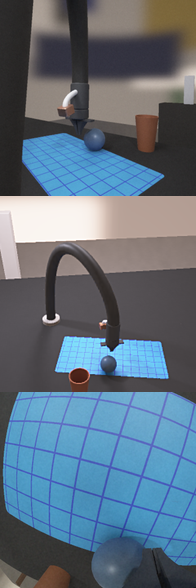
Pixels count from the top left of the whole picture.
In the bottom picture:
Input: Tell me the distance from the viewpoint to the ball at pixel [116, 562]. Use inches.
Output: 4in
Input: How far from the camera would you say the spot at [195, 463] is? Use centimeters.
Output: 10cm
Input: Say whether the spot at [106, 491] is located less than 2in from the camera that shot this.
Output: nope
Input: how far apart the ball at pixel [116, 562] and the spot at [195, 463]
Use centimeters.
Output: 13cm
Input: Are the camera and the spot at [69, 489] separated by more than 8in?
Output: nope
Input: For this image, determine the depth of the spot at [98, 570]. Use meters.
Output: 0.10m
